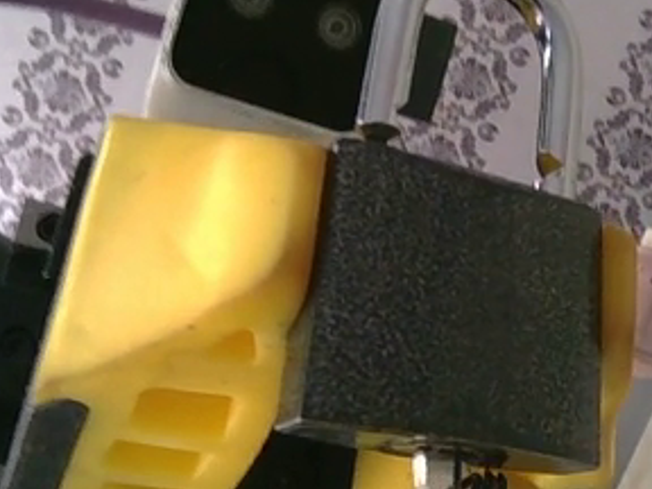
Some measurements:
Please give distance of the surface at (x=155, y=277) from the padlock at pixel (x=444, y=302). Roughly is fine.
3 cm
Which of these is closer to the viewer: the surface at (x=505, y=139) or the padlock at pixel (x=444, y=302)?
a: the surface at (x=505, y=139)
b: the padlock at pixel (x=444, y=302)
b
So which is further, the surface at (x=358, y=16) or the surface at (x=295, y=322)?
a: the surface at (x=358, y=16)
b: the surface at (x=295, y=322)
a
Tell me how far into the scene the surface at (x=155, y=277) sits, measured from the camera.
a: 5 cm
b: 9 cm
b
